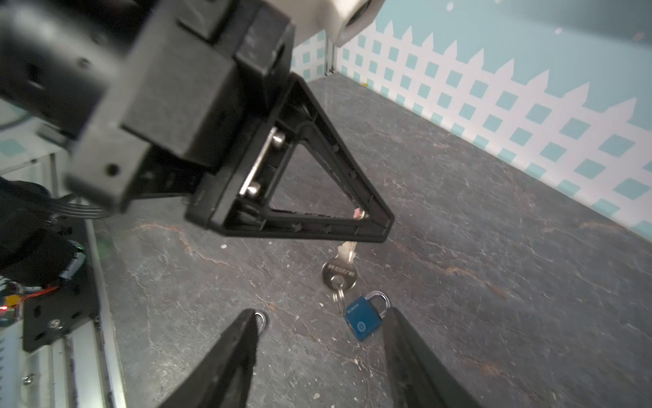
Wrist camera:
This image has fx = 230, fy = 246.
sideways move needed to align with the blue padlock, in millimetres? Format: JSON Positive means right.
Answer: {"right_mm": 56}
